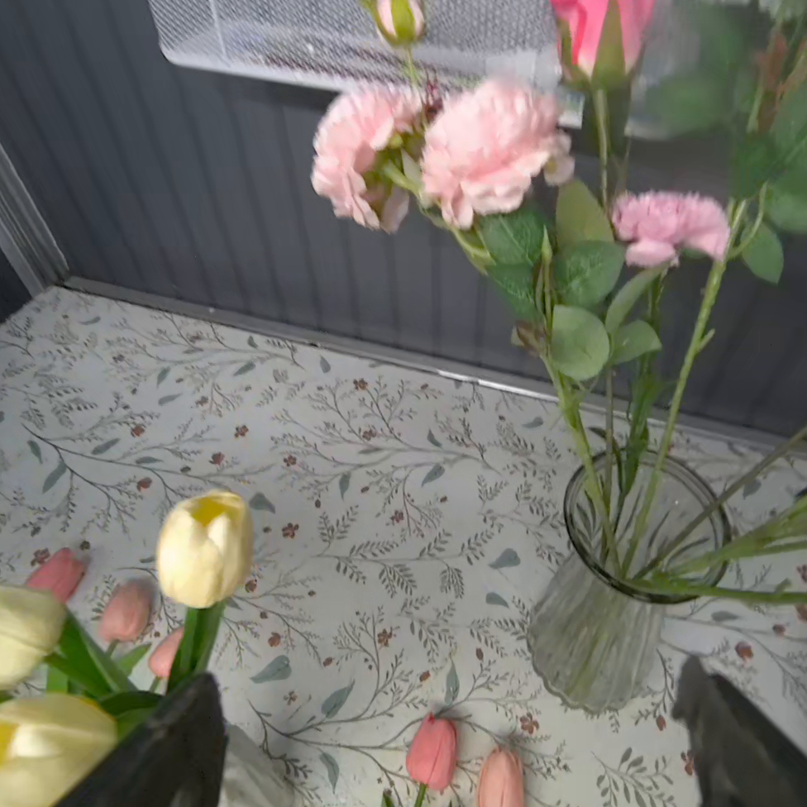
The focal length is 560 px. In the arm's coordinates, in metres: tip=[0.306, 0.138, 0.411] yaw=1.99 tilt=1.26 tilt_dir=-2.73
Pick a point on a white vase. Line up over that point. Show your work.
White vase: at (254, 796)
Where the gripper would land: below the image
Offset right in the image ≈ -0.134 m
Offset up in the image ≈ 0.054 m
Image right, in the arm's axes = (cos(yaw), sin(yaw)) = (cos(1.99), sin(1.99)) = (-0.407, 0.913)
Image up, in the arm's axes = (-sin(yaw), cos(yaw)) = (-0.913, -0.407)
Move = offset right × image right + offset up × image up = -0.134 × (-0.407, 0.913) + 0.054 × (-0.913, -0.407) = (0.005, -0.144) m
New position = tip + move = (0.306, 0.138) + (0.005, -0.144) = (0.311, -0.006) m
Length of the move = √(0.005² + (-0.144)²) = 0.144 m
Already lined up (within 0.02 m)? 0.144 ≥ 0.02, so no
